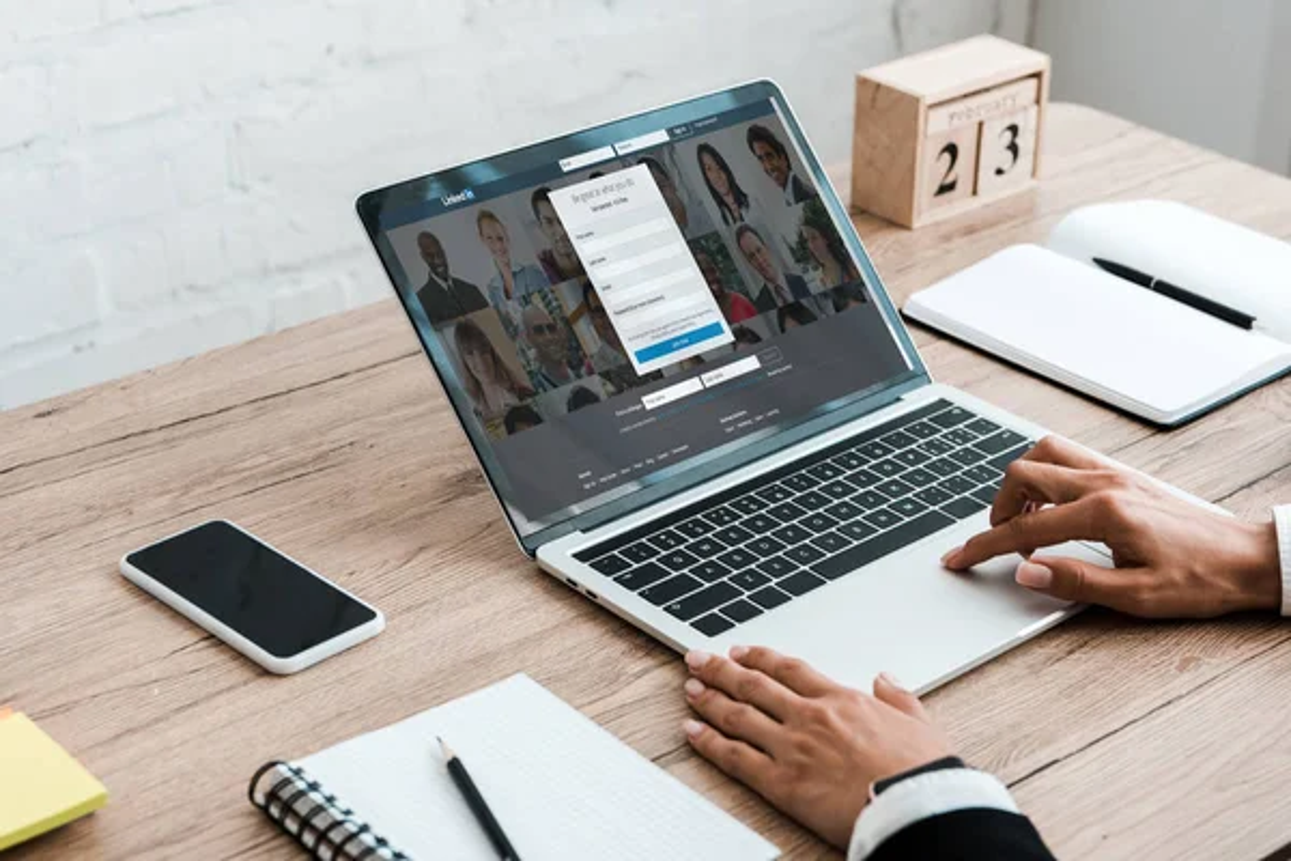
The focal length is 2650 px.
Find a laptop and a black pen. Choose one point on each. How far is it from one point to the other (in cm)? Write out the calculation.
Laptop: pixel (706, 392), depth ≈ 139.1 cm
Black pen: pixel (1178, 293), depth ≈ 155.9 cm
Gap across the image ≈ 28.7 cm
Depth gap = 155.9 - 139.1 = 16.8 cm
Total distance = sqrt(gap across the image^2 + depth gap^2) = sqrt(28.7^2 + 16.8^2) = 33.3 cm
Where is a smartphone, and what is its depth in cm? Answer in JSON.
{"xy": [252, 597], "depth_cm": 128.6}
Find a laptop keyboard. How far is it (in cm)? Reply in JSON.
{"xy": [812, 517], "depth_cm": 133.1}
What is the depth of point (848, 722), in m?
1.167
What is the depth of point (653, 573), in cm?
129.1
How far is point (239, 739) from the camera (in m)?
1.195
